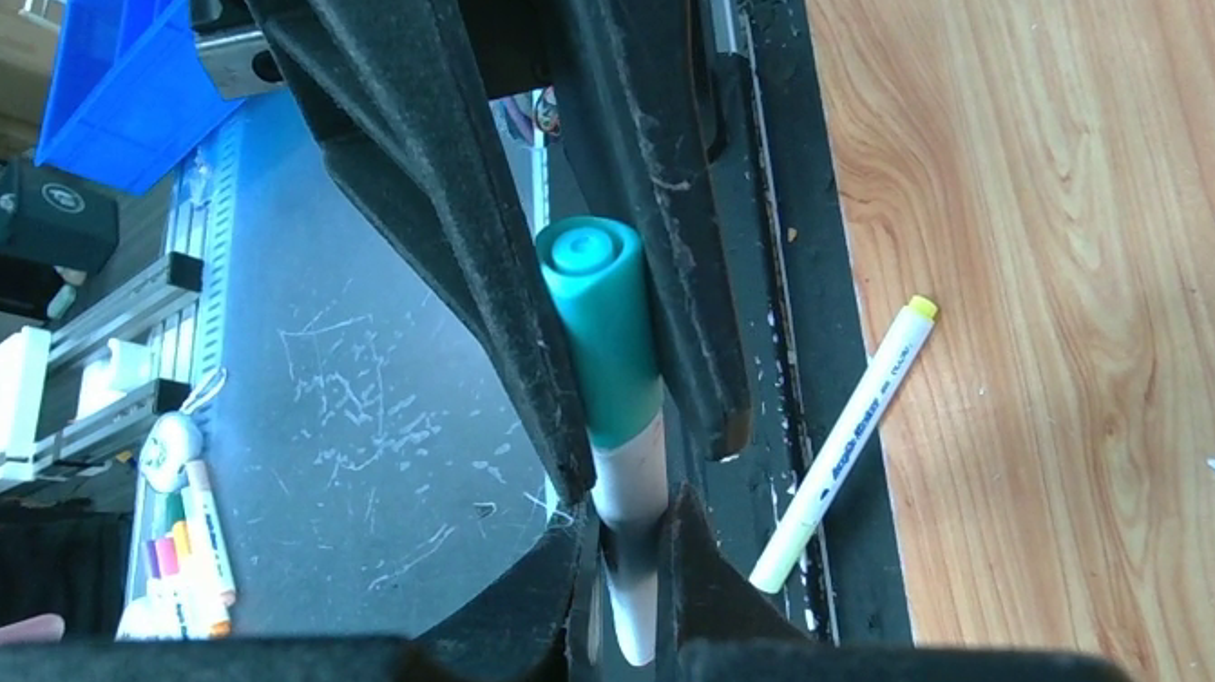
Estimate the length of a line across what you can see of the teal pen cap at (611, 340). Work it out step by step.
Actual size ≈ 2.8 cm
Edge pixels: (581, 217), (635, 434)
Apparent size = √((635 − 581)² + (434 − 217)²) = 224 px
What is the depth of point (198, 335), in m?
0.624
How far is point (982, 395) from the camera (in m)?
0.267
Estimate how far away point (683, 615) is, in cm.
8.3
